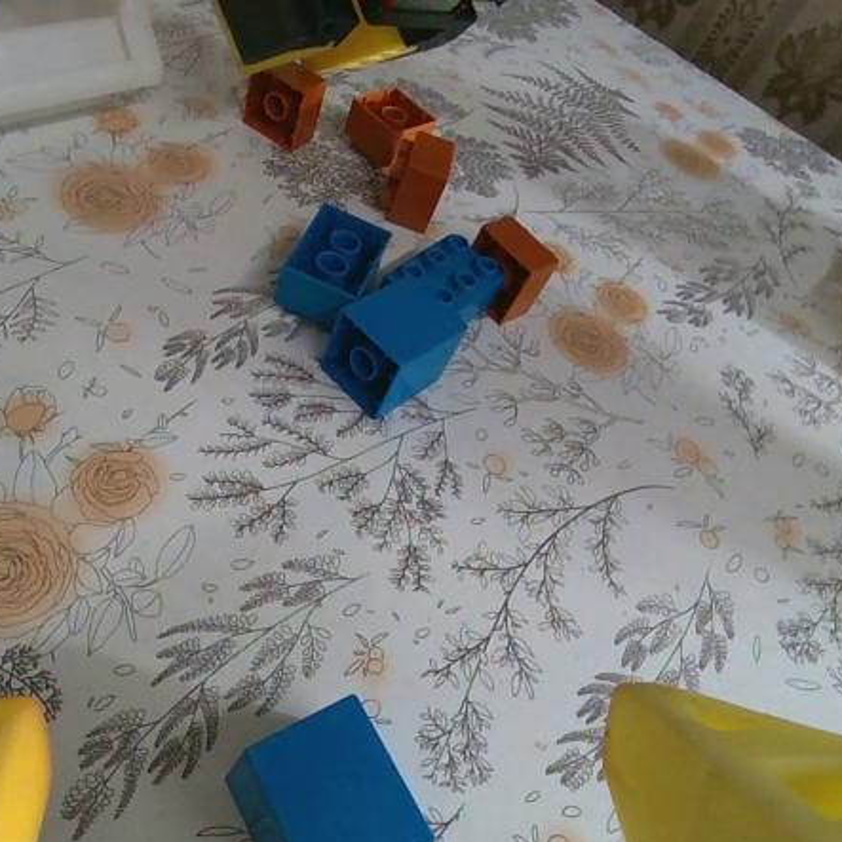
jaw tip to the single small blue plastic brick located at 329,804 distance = 0.086 m
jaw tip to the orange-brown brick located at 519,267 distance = 0.258 m
